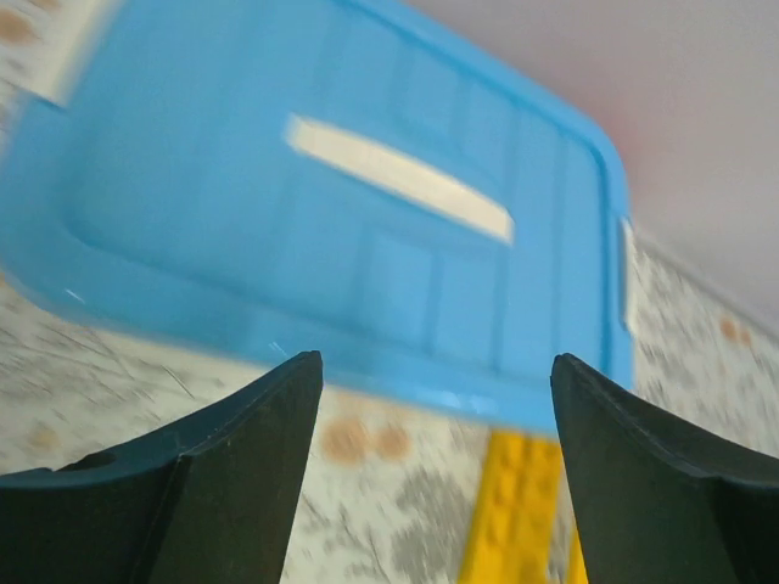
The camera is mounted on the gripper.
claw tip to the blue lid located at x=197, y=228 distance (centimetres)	13
